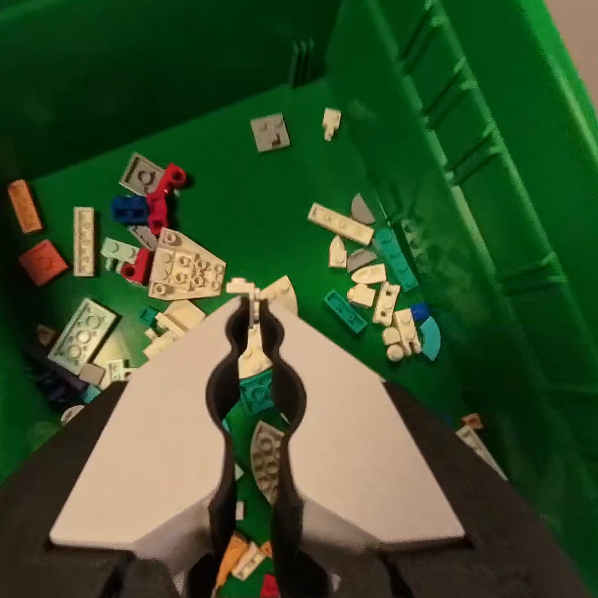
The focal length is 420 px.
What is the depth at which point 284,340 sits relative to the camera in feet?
0.365

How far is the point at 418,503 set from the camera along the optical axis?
68mm

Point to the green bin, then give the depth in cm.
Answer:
(84, 21), 14.6 cm

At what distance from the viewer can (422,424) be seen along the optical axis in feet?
0.281

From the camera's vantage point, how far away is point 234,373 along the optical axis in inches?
3.97

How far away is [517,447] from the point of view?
191 millimetres

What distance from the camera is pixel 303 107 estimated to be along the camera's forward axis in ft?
0.734

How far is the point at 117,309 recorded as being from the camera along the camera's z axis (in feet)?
0.630

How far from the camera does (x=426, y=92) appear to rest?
173 millimetres

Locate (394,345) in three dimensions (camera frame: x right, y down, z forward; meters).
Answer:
(0.045, 0.025, 0.207)

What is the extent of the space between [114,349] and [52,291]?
3.9 centimetres

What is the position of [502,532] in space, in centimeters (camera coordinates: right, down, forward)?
(3.1, 3.7, 6.5)
